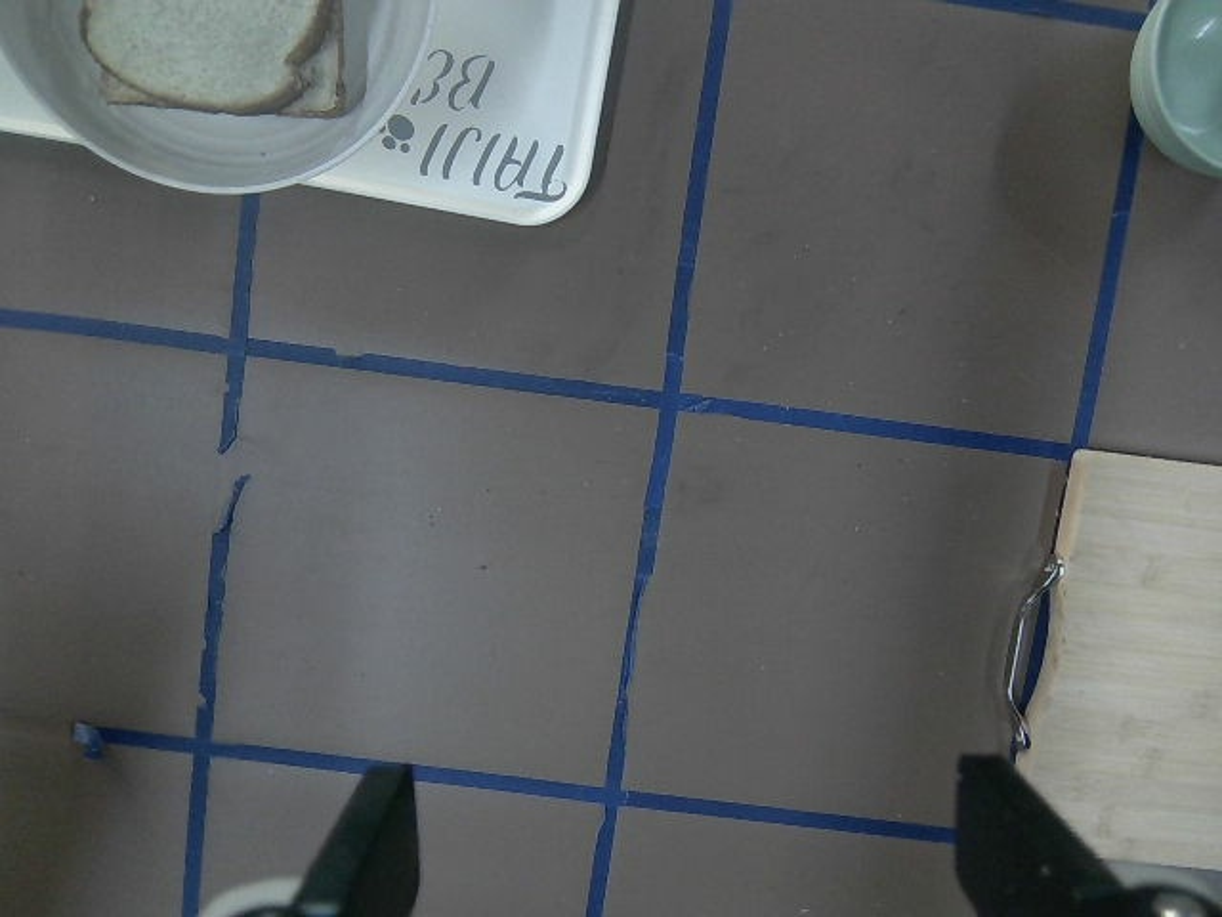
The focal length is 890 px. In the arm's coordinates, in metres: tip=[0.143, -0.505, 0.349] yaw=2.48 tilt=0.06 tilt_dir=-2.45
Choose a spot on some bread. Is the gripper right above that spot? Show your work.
Bread: at (205, 56)
Spot straight below the gripper: (630, 527)
Error right in the image: about -0.202 m
Error up in the image: about 0.242 m
Image right, in the arm's axes = (cos(yaw), sin(yaw)) = (cos(2.48), sin(2.48)) = (-0.789, 0.614)
Image up, in the arm's axes = (-sin(yaw), cos(yaw)) = (-0.614, -0.789)
Move = error right * image right + error up * image up = -0.202 * (-0.789, 0.614) + 0.242 * (-0.614, -0.789) = (0.011, -0.315) m
Goal = tip + move = (0.143, -0.505) + (0.011, -0.315) = (0.154, -0.820) m
Distance to move = sqrt(0.011^2 + (-0.315)^2) = 0.315 m
Lined up (within 0.02 m)? 0.315 >= 0.02, so no
